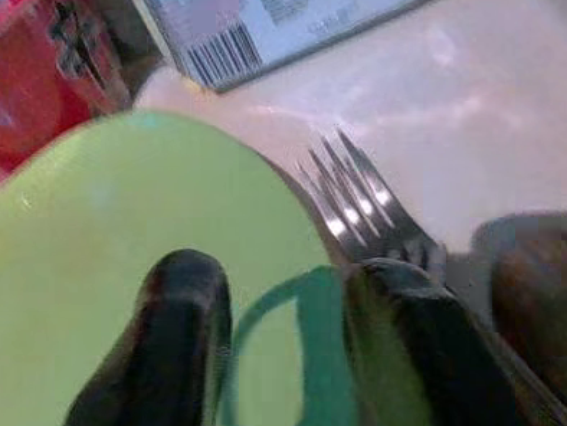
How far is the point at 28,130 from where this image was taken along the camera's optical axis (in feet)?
0.886

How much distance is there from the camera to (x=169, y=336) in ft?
0.238

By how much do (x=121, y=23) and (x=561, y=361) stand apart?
26.4cm

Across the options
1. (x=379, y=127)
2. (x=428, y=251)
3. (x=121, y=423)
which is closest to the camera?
(x=121, y=423)

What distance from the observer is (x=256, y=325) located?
166mm

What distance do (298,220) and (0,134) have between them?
0.551ft

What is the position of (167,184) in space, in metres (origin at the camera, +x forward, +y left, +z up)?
(0.231, 0.047, 0.011)

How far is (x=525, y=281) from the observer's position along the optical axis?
6.66 inches

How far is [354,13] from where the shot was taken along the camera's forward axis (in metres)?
0.267

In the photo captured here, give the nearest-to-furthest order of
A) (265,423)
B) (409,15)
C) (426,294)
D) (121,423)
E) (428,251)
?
(121,423) < (426,294) < (265,423) < (428,251) < (409,15)

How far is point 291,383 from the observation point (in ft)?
0.489

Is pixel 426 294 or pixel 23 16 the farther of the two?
pixel 23 16

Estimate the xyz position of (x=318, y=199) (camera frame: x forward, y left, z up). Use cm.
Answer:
(20.7, -1.2, 0.5)

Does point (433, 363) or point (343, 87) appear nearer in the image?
point (433, 363)

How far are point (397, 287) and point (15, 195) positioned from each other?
225mm

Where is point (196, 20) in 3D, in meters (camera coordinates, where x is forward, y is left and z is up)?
(0.257, 0.039, 0.085)

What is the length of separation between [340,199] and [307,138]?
0.046 meters

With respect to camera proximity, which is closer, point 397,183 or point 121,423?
point 121,423

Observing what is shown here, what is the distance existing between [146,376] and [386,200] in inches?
5.83

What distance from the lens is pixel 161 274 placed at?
9.1 cm

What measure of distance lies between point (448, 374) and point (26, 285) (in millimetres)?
206

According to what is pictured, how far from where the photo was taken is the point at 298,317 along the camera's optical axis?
0.530 feet

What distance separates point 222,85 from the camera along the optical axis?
280 mm
